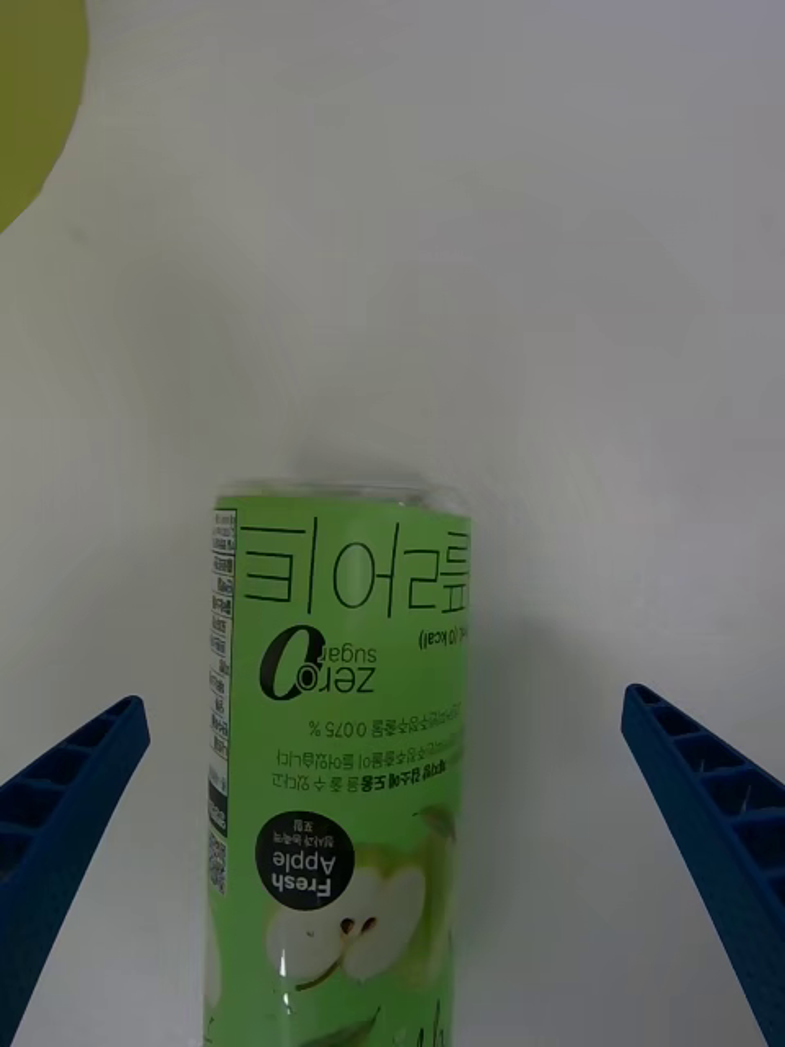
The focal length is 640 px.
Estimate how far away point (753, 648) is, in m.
0.18
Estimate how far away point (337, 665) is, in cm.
13.4
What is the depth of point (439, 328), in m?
0.19
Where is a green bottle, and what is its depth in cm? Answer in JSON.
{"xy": [337, 769], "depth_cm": 13.4}
